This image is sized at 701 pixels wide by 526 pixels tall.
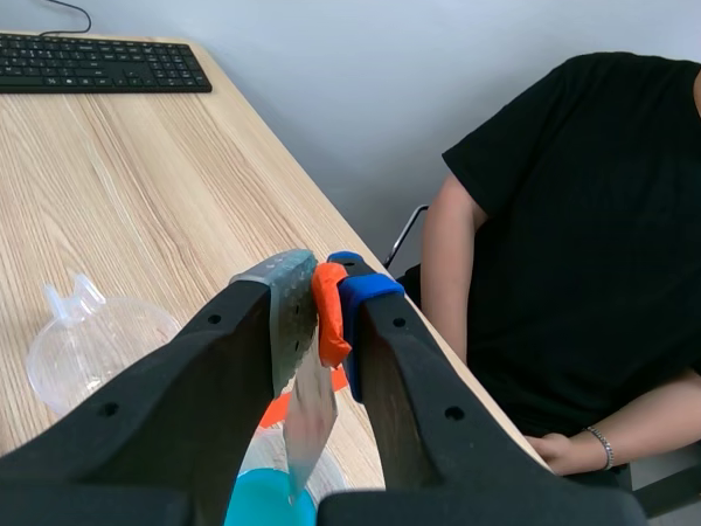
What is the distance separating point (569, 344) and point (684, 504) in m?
0.81

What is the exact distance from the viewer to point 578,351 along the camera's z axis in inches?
24.52

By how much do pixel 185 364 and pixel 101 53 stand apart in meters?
0.74

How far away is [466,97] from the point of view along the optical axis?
2.664ft

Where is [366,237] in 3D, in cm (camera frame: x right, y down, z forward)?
(3.7, -5.8, 106.1)

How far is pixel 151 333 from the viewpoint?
0.36 meters

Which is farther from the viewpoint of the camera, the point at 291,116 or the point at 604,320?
the point at 291,116

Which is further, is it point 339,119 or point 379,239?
point 379,239

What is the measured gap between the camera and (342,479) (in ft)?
1.27

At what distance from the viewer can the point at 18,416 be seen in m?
0.34

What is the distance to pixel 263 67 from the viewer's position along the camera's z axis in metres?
0.80

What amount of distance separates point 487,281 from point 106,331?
51.8cm

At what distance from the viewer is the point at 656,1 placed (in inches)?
26.63

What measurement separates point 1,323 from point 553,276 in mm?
616

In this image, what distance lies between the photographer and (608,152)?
57.3 centimetres

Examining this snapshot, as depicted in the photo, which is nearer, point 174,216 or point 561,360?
point 174,216

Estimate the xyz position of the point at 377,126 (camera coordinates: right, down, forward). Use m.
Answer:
(0.052, -0.259, 0.865)

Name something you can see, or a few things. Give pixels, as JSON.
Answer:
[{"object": "strip", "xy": [309, 419]}]
